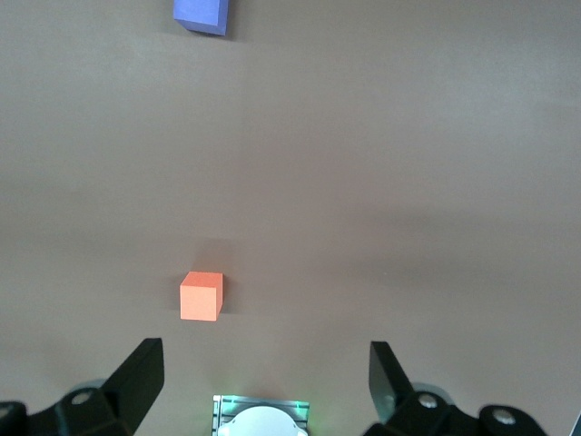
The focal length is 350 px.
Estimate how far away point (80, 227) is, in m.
0.61
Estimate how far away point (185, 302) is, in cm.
58.8
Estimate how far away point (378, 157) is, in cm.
58.2
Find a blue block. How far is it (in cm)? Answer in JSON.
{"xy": [201, 15], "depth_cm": 46.7}
